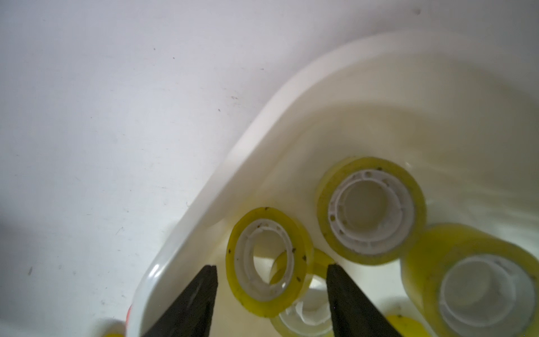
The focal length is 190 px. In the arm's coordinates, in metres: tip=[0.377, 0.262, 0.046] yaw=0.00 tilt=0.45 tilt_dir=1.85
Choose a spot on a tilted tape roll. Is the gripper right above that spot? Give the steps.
Tilted tape roll: at (267, 214)
Spot straight below the gripper: (277, 246)
Error right in the picture ≈ -0.004 m
Error up in the picture ≈ 0.025 m
Picture right, in the arm's axes = (cos(yaw), sin(yaw)) = (cos(0.00), sin(0.00)) = (1.000, 0.000)
Picture up, in the arm's axes = (-sin(yaw), cos(yaw)) = (0.000, 1.000)
Move = error right × picture right + error up × picture up = -0.004 × (1.000, 0.000) + 0.025 × (0.000, 1.000) = (-0.004, 0.025) m
New position = tip + move = (0.377, 0.262) + (-0.004, 0.025) = (0.373, 0.287) m
Length of the move = √((-0.004)² + 0.025²) = 0.025 m
Lined up (within 0.02 m)? 0.025 ≥ 0.02, so no
